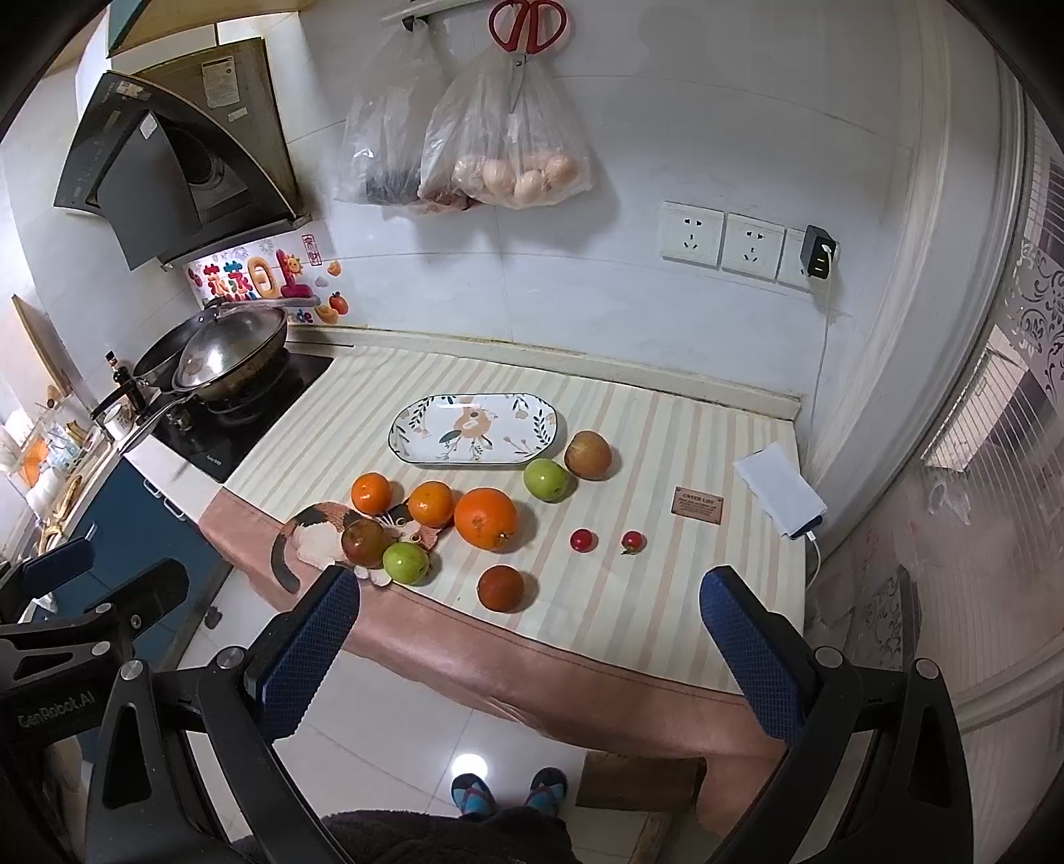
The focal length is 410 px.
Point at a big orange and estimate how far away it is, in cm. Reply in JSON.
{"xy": [485, 517], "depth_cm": 49.1}
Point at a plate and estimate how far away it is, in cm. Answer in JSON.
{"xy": [445, 427], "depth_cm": 68.5}
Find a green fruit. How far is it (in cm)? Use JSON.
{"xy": [404, 559], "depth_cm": 47.9}
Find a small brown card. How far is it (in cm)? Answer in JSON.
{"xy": [696, 505], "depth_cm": 54.7}
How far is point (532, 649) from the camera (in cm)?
43.4
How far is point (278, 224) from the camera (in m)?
0.602
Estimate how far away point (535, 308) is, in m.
0.700
